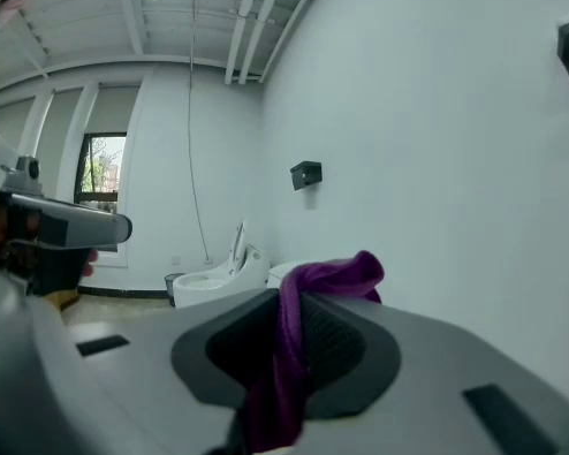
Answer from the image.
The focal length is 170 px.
depth reading for point <207, 247> (m) = 1.738
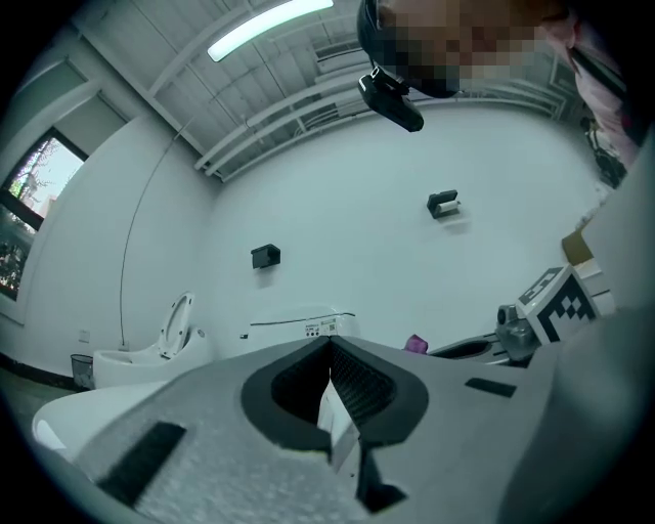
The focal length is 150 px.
depth reading for point <341, 194> (m) = 1.020
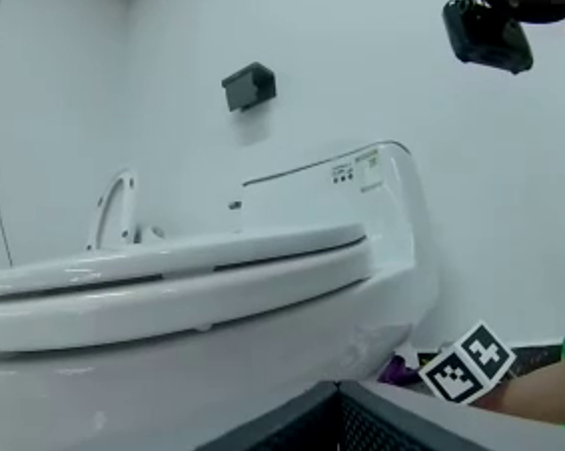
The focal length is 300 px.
depth reading for point <218, 130> (m) = 1.231
